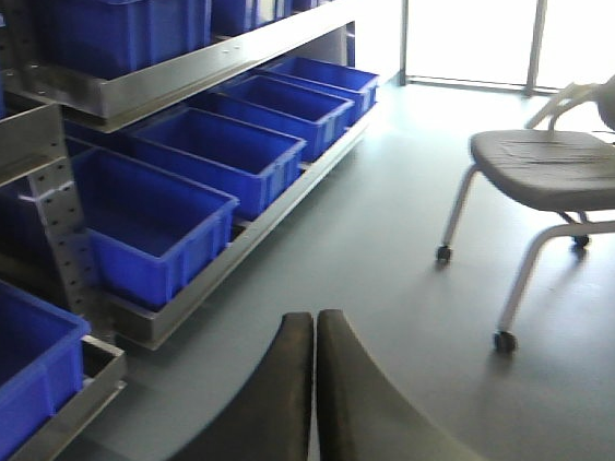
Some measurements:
(1) For this image, determine the depth of point (22, 447).
a) 0.6 meters
b) 0.9 meters
c) 1.5 meters
Solution: b
(2) In terms of depth, which comes first from the camera: point (324, 11) or point (241, 316)?
a) point (324, 11)
b) point (241, 316)
Solution: b
(3) Length of the straight line joining point (324, 11) and point (484, 378)?
a) 0.7 meters
b) 1.3 meters
Solution: b
